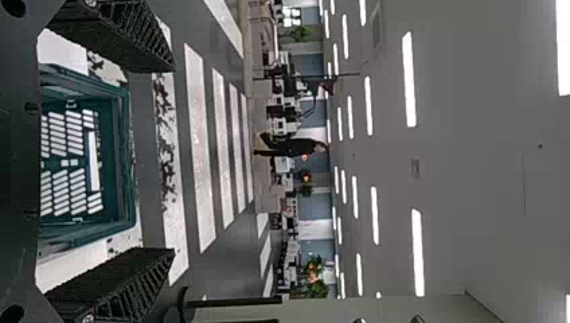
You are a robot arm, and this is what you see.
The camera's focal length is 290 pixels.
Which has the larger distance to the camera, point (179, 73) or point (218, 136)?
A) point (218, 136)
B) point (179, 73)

A)

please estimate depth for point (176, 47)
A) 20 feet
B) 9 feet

B)

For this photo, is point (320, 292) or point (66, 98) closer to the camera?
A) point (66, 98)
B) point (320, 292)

A)

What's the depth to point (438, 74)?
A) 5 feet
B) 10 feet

B)

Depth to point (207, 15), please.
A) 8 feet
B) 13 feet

B)

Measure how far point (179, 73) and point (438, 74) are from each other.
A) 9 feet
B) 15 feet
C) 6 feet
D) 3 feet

A)

